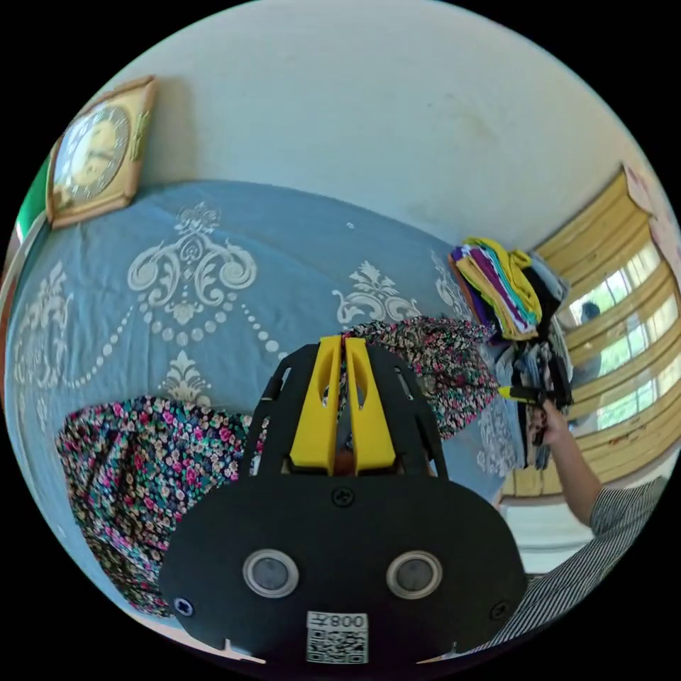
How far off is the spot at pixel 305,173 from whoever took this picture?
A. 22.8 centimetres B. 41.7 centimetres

B

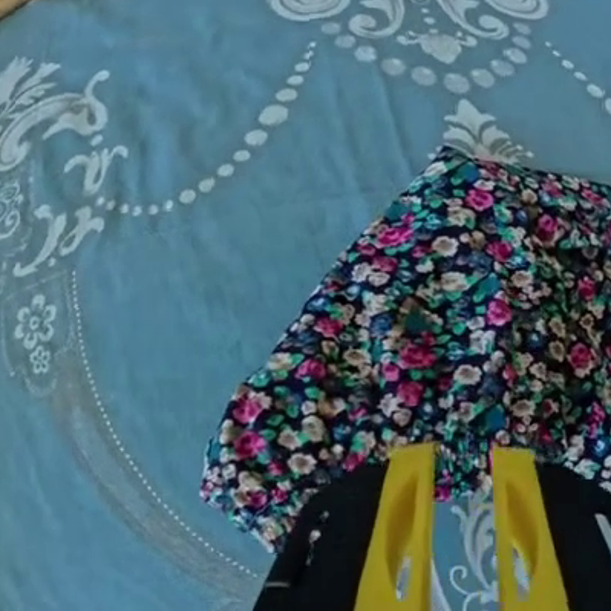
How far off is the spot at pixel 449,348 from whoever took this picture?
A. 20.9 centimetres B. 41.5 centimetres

A

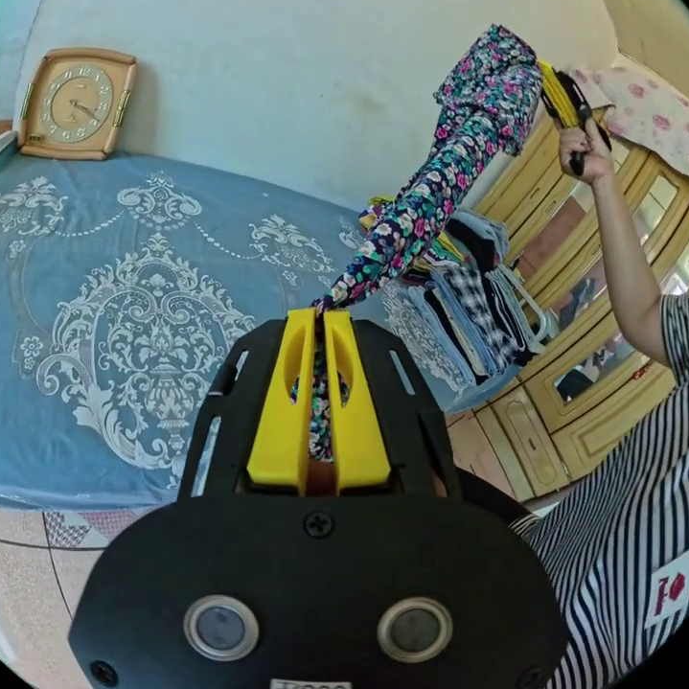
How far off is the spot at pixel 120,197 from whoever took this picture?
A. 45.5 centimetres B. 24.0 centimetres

A

